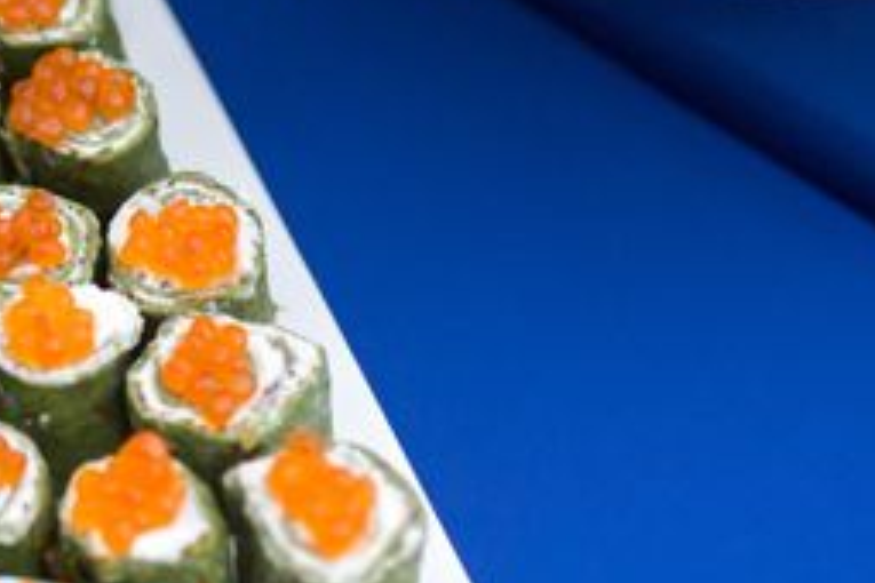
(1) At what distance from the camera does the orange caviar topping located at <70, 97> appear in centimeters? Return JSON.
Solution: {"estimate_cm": 66.3}
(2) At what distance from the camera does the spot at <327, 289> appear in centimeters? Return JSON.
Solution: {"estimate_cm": 68.1}
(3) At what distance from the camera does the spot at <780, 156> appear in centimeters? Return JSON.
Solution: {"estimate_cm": 70.4}
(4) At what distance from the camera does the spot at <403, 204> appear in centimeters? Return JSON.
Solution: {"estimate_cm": 69.4}
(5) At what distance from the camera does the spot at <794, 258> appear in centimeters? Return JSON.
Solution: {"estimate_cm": 67.9}
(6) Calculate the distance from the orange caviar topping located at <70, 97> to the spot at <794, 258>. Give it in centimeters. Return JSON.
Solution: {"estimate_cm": 14.8}
